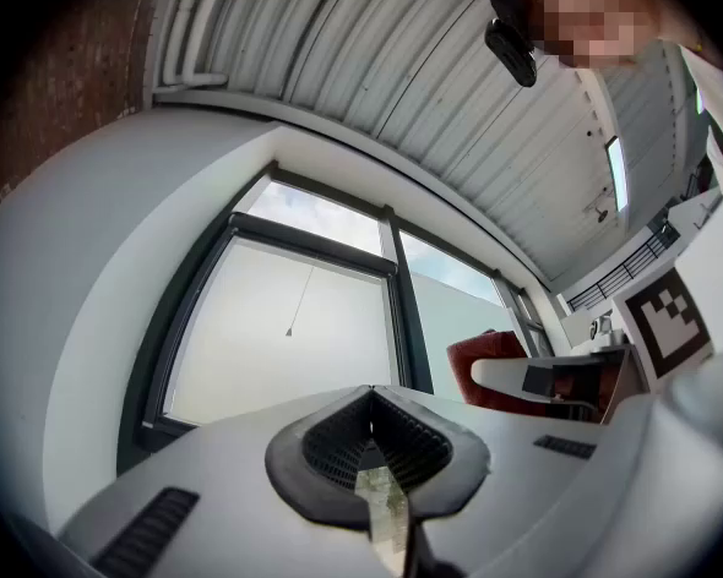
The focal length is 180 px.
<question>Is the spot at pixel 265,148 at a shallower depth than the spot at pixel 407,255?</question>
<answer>yep</answer>
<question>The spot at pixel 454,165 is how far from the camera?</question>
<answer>1.42m</answer>
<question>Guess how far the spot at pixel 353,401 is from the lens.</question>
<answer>0.09m</answer>
